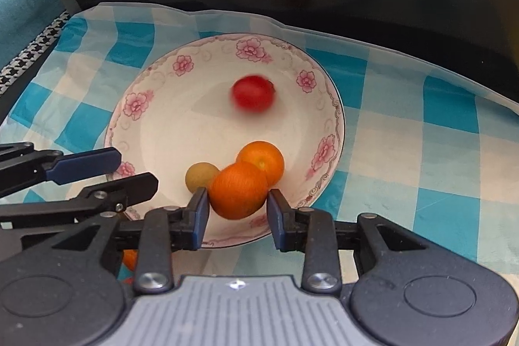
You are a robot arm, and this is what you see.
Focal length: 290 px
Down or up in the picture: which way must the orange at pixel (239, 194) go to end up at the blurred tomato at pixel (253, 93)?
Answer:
Up
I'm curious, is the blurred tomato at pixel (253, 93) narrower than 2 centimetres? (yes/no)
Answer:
No
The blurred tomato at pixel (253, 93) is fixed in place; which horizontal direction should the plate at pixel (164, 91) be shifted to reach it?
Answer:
Right
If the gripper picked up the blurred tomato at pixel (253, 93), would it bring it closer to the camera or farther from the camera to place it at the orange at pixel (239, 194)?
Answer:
Closer
